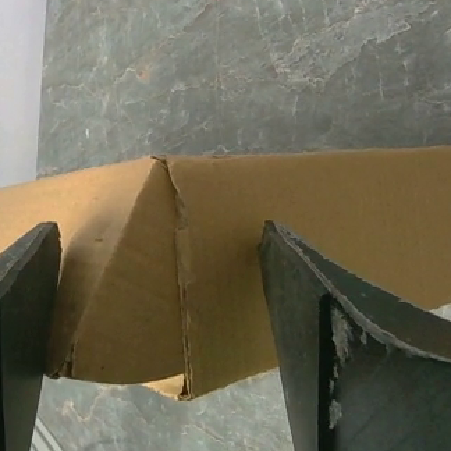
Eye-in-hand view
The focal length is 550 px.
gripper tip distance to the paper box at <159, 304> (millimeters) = 22
